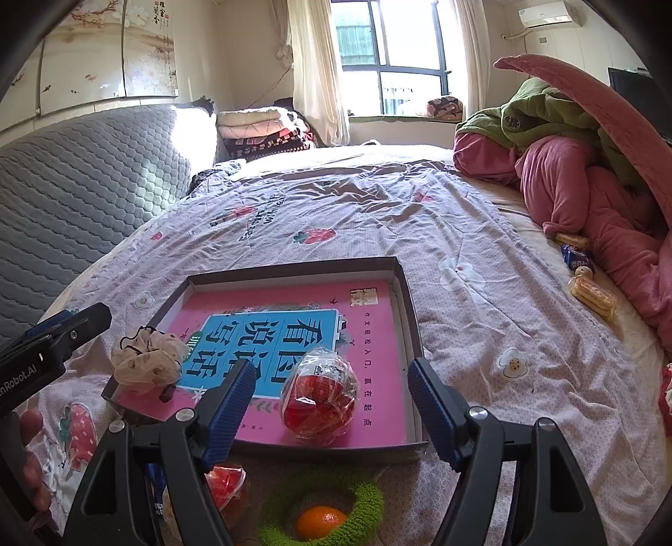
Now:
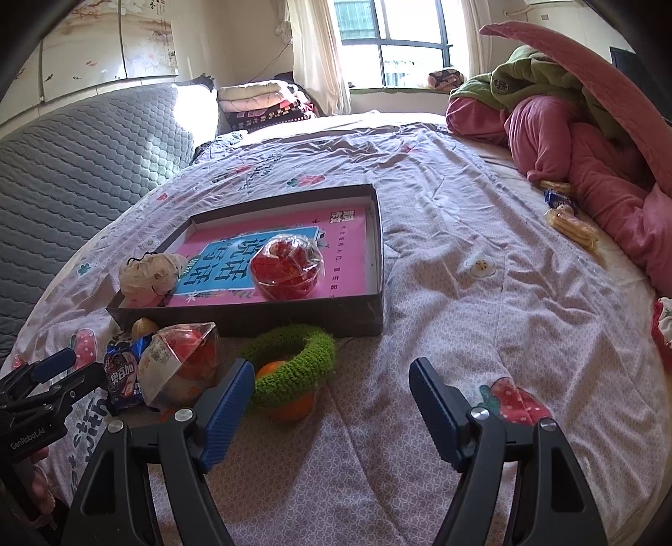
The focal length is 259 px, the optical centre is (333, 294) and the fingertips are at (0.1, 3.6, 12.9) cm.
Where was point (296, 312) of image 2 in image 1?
[334, 454]
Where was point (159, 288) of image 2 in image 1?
[159, 381]
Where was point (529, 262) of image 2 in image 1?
[558, 353]
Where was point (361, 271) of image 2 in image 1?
[396, 385]
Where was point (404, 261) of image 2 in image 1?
[441, 369]
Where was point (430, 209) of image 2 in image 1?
[458, 289]
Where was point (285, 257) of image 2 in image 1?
[323, 403]
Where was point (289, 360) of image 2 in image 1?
[342, 524]
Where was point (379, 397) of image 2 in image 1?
[422, 532]
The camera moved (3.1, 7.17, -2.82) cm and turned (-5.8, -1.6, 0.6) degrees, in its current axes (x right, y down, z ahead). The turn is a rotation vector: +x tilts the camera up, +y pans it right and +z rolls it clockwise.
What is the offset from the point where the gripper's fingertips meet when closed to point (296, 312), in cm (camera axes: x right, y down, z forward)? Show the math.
Match in image 1: (334, 454)
Lens distortion: too large to triangulate
Estimated depth ≈ 17.2 cm
Right of the camera = (x - centre x) · depth / focal length = (296 - 333) · 17.2 / 259 = -2.5 cm
Down from the camera = (y - centre y) · depth / focal length = (312 - 294) · 17.2 / 259 = 1.2 cm
From the fingertips = (right, down, depth) - fingertips = (-2.5, 1.2, 17.2) - (0.1, 3.6, 12.9) = (-2.6, -2.4, 4.3) cm
Between the fingers? no
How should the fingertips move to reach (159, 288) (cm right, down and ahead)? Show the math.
Match in image 1: (159, 381)
Lens distortion: too large to triangulate
Estimated depth ≈ 23.8 cm
Right of the camera ≈ -19.2 cm
Down from the camera ≈ -0.6 cm
From the fingertips = (right, down, depth) - fingertips = (-19.2, -0.6, 23.8) - (0.1, 3.6, 12.9) = (-19.3, -4.2, 10.9) cm
Between the fingers? no
